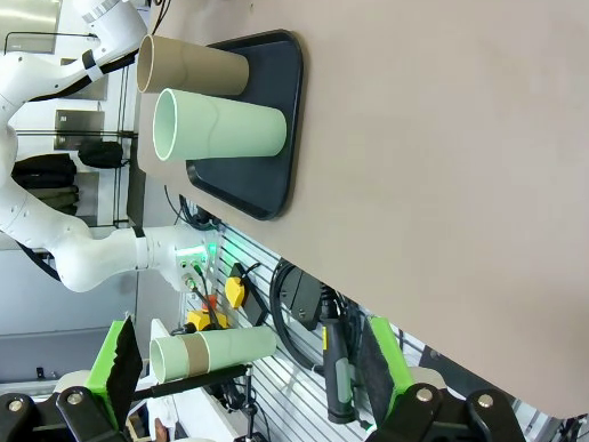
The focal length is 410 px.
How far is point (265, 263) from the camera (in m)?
0.859
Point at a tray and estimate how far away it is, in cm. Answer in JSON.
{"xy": [253, 185], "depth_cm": 61.0}
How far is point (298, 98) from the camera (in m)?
0.499
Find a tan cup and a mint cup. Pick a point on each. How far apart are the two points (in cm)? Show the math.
Tan cup: at (170, 63), depth ≈ 54.1 cm
Mint cup: at (198, 126), depth ≈ 46.0 cm
Difference in the image plane ≈ 12.0 cm
Depth difference = 54.1 − 46.0 = 8.1 cm
Straight-line distance = √(difference in the image plane² + depth difference²) = √(12.0² + 8.1²) = 14.5 cm
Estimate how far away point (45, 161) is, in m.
3.811
